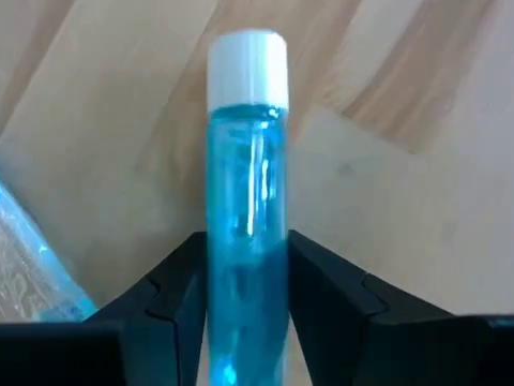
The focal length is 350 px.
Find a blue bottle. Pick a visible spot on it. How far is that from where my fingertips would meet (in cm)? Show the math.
Where the fingertips would meet: pixel (251, 250), depth ≈ 10.9 cm
Blue bottle: pixel (245, 204), depth ≈ 8.4 cm
Forward = object depth - fingertip depth = 8.4 - 10.9 = -2.5 cm
Right of the fingertips ≈ -0.4 cm
Down from the fingertips ≈ -1.5 cm
Distance = √(forward² + right² + down²) = √((-2.5)² + (-0.4)² + (-1.5)²) = 2.9 cm
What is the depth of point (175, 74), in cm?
10.5
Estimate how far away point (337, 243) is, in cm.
10.5
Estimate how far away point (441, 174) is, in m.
0.107
